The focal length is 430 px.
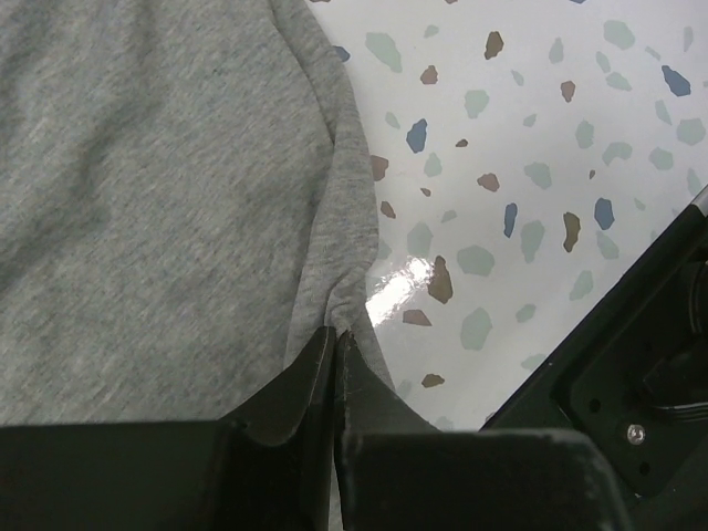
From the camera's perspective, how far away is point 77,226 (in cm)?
15.3

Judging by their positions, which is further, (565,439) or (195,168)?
(195,168)

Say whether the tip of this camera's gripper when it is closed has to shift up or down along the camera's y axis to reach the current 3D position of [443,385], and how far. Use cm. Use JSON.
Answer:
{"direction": "down", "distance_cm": 2.7}

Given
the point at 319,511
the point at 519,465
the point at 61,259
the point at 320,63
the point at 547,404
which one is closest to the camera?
the point at 519,465

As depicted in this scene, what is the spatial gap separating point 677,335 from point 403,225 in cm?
14.5

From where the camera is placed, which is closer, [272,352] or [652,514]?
[272,352]

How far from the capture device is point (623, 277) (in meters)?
0.216

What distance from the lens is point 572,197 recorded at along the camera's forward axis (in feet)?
0.692

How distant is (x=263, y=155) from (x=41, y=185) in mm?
76

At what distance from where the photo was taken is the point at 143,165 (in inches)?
6.23

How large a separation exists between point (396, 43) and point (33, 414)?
0.204 metres

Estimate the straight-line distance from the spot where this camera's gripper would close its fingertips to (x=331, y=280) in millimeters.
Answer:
28

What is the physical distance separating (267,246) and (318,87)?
68mm

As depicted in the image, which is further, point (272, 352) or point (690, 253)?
point (690, 253)

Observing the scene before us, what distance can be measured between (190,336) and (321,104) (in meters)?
0.105

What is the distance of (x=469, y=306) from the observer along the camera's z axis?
0.195 m

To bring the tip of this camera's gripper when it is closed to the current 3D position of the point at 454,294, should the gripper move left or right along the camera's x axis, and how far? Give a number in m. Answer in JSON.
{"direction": "right", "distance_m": 0.050}

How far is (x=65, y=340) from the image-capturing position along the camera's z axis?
0.151 meters

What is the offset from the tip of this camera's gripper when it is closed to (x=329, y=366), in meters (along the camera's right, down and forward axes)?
(0.000, 0.000, -0.038)

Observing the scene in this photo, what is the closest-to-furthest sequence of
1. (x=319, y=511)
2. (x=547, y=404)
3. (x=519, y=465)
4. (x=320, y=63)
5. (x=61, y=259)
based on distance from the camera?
1. (x=519, y=465)
2. (x=319, y=511)
3. (x=61, y=259)
4. (x=320, y=63)
5. (x=547, y=404)

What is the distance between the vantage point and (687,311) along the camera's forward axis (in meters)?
0.204

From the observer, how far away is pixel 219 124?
16.4 cm

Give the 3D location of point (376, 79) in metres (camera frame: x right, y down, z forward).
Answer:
(0.007, -0.084, 0.190)

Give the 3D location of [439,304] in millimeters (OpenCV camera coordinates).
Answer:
(35, 16, 191)

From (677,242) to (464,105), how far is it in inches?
5.27

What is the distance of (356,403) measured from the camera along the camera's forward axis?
0.281 feet

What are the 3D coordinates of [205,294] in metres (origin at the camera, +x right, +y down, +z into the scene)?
(-0.058, 0.010, 0.160)
